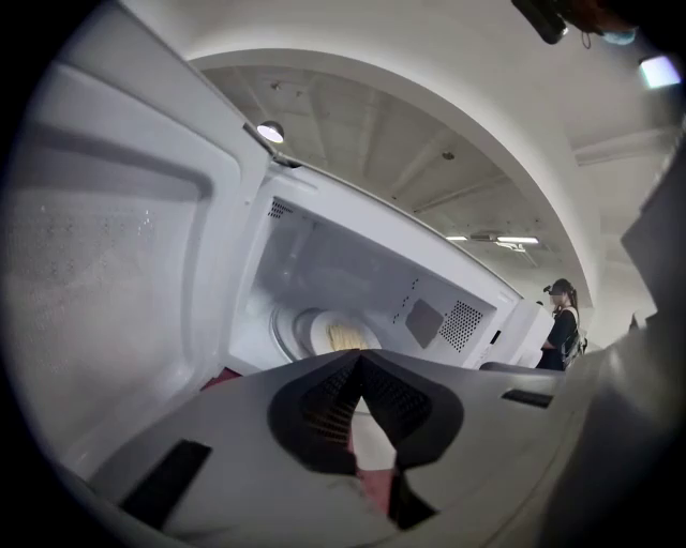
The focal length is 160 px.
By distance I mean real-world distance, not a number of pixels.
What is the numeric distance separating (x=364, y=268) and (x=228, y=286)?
1.013 feet

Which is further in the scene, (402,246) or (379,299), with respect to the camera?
(379,299)

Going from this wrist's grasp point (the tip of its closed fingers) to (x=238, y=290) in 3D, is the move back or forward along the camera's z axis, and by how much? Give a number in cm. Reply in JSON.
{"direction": "forward", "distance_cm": 2.5}

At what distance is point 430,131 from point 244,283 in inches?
116.53

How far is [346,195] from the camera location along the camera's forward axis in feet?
0.398

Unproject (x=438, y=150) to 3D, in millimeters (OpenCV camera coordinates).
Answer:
(1405, -1952, 2096)

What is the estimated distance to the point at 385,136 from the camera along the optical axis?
7.606 feet

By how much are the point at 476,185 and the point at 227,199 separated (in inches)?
141.11

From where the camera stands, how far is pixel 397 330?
1.187 feet

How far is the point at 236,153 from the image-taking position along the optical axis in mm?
69

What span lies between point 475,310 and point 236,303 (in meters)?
0.294

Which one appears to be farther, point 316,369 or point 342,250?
point 342,250

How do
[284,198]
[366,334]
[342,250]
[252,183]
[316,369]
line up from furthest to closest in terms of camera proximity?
1. [342,250]
2. [366,334]
3. [284,198]
4. [252,183]
5. [316,369]

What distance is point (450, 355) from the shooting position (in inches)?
7.82

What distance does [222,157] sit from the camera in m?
0.062

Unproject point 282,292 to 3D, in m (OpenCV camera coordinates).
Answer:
(-0.148, 0.050, 0.319)

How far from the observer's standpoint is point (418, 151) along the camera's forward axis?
7.662ft

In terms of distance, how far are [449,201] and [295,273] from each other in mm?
4055

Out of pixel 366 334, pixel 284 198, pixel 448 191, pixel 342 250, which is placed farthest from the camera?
pixel 448 191

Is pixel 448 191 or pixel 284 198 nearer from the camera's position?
pixel 284 198

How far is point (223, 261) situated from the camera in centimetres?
10.5

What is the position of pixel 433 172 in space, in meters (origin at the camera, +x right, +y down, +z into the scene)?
(1.569, -1.886, 2.680)

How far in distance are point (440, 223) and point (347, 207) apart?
16.327ft

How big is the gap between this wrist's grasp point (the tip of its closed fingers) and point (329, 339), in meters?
0.156

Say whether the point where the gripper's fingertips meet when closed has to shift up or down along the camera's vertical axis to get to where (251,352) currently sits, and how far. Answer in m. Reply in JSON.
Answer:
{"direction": "down", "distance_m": 0.047}

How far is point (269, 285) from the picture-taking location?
28.0cm

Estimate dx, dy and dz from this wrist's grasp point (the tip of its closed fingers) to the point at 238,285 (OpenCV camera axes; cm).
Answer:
(-11.6, -3.8, 2.3)
